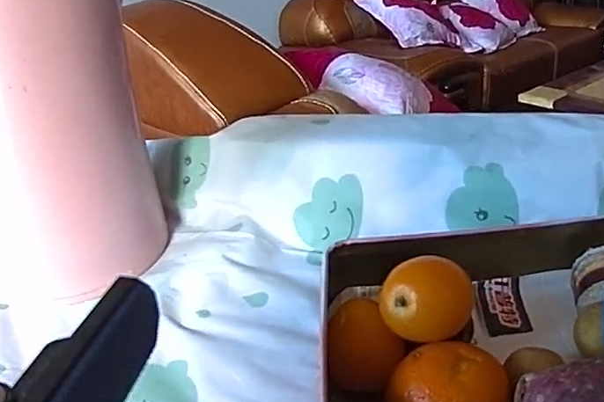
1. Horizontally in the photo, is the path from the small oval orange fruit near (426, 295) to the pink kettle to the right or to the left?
left
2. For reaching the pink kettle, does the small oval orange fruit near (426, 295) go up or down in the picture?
up
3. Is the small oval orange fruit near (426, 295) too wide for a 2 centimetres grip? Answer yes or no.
yes
